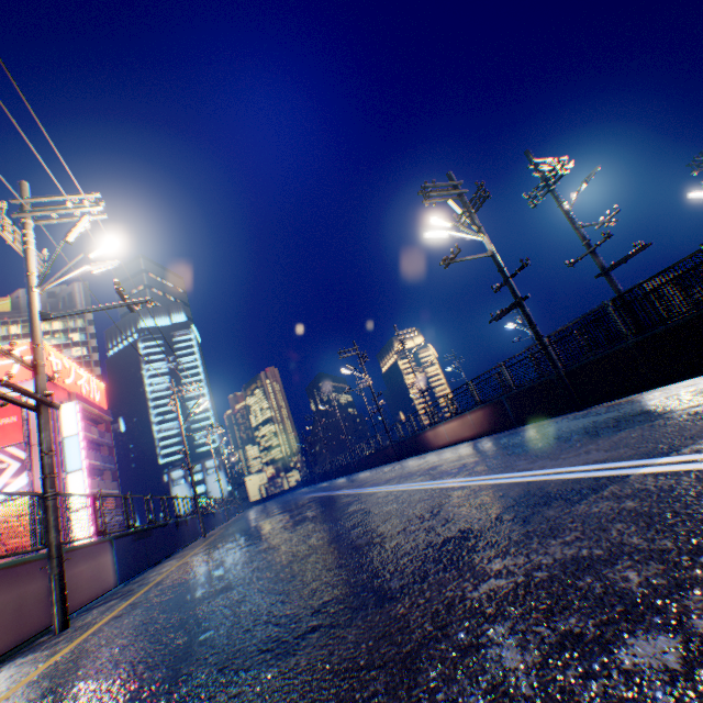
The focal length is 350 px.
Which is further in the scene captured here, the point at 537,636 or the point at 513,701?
the point at 537,636

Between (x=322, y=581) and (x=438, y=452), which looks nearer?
(x=322, y=581)

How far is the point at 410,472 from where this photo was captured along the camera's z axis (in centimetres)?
1148

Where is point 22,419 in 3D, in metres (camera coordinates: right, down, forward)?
(-29.19, 5.99, 31.19)

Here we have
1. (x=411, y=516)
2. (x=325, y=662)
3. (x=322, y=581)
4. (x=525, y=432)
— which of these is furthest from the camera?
(x=525, y=432)

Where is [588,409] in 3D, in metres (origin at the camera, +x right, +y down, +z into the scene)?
(7.06, 1.72, 10.48)

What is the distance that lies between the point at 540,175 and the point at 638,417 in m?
11.7

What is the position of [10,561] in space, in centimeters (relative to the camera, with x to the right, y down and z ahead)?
(-575, 355, 593)

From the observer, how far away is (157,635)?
11.3ft

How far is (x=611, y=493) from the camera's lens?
8.79ft

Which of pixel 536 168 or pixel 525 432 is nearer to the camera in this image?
pixel 525 432

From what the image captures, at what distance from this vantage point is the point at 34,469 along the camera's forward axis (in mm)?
30766

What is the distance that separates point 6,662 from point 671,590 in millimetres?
7824

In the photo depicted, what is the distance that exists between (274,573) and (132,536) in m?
9.97

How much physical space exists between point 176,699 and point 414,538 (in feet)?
7.18

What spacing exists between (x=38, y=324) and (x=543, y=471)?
9.84 metres

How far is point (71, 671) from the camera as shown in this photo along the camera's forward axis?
330cm

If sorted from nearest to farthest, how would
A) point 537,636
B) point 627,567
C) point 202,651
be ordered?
point 537,636, point 627,567, point 202,651

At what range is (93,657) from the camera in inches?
138

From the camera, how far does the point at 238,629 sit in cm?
274

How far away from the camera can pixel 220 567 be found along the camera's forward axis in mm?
6363

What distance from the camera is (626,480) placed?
2846 millimetres

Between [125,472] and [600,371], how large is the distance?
92.0 meters
